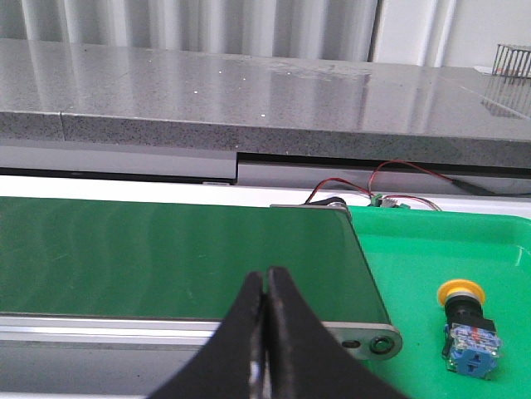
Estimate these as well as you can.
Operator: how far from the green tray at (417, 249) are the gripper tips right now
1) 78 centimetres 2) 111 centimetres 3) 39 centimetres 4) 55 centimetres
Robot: 3
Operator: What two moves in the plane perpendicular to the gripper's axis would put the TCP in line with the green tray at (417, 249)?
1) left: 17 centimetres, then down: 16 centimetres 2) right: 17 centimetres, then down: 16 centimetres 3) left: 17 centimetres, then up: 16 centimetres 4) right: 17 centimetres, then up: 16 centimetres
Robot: 2
